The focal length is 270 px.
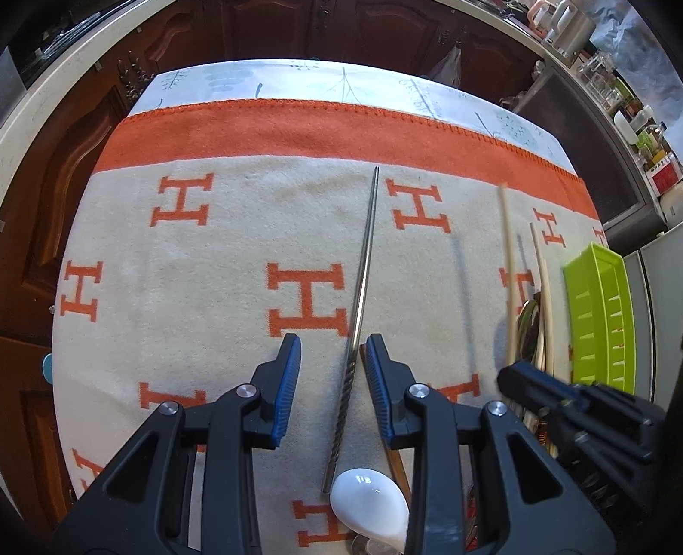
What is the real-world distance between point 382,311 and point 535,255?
0.559 ft

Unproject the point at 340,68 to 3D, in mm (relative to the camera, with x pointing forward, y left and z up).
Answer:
(241, 0, 247)

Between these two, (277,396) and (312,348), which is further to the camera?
(312,348)

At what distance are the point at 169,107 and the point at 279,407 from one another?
0.899 feet

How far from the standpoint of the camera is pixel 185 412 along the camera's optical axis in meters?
0.07

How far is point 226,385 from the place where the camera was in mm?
129

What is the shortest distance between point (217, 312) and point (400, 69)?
88.5 cm

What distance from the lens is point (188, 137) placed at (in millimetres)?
171

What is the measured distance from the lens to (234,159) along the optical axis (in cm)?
17.1

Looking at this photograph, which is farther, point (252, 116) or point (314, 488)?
point (252, 116)

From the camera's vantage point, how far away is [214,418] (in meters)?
0.07

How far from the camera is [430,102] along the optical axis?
0.815ft

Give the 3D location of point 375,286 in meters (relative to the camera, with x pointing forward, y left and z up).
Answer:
(0.162, -0.021, -0.006)

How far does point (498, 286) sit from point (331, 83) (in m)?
0.26

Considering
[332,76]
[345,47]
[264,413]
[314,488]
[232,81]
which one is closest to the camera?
[264,413]

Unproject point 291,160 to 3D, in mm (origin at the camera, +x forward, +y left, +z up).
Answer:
(179, 37, 86)

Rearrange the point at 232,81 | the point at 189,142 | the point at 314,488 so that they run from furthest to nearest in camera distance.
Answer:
the point at 232,81, the point at 189,142, the point at 314,488

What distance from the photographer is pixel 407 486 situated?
12.7 cm

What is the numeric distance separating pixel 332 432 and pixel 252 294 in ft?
0.30

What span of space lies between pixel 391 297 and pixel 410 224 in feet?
0.18

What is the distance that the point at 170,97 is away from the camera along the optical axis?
0.616 feet

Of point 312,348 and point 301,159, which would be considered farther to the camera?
point 301,159

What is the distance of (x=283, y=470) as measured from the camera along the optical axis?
0.12 metres
